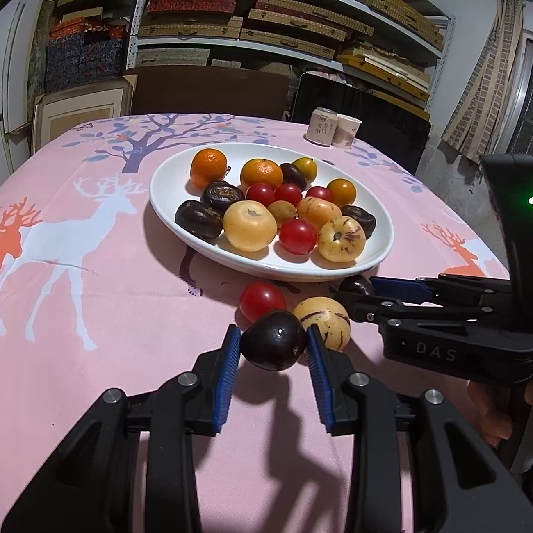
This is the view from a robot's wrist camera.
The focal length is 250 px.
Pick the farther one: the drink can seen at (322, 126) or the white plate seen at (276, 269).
the drink can
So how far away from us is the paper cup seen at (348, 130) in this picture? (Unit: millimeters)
541 millimeters
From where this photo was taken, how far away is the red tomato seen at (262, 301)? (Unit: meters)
0.156 meters
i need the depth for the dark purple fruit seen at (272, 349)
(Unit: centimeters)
10.9 centimeters
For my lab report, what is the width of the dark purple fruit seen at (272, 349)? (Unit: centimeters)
3.1 centimeters
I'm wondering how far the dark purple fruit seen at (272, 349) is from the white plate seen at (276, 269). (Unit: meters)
0.062 meters
